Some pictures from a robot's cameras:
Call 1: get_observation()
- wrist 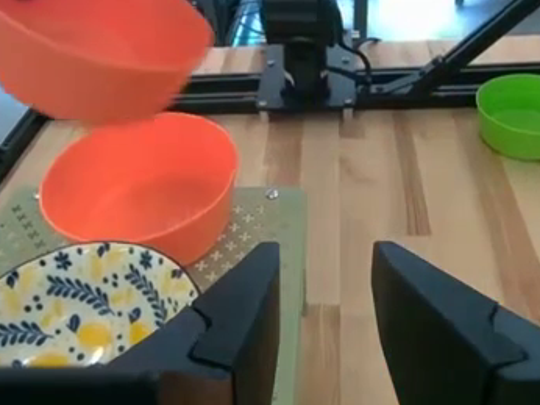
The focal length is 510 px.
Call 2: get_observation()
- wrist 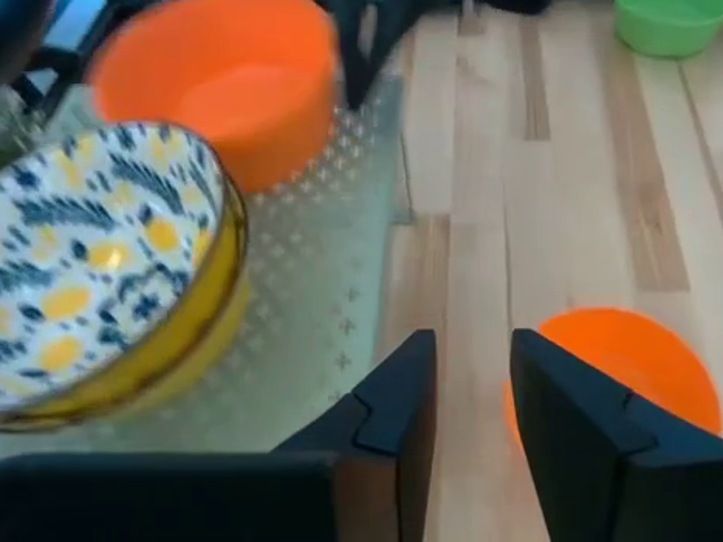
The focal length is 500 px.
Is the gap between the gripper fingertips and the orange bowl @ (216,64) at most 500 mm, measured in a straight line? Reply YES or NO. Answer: YES
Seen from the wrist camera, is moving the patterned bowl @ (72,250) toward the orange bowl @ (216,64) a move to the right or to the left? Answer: right
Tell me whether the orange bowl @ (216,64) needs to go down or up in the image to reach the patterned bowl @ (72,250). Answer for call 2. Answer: down
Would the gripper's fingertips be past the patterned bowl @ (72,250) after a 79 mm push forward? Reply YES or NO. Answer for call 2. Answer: NO
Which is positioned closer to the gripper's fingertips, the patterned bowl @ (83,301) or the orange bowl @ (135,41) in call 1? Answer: patterned bowl
